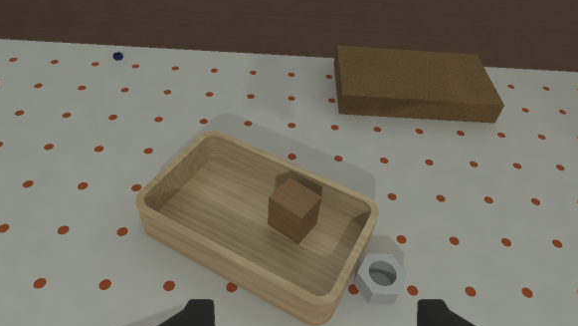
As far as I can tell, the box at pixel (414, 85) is 17.8 inches from the camera.
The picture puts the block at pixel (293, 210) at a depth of 12.3 inches.
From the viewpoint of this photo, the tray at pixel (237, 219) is 13.7 inches away.
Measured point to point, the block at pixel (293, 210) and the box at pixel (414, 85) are 8.9 inches apart.
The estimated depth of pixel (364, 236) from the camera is 12.1 inches.
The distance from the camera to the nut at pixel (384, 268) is 12.5 inches.
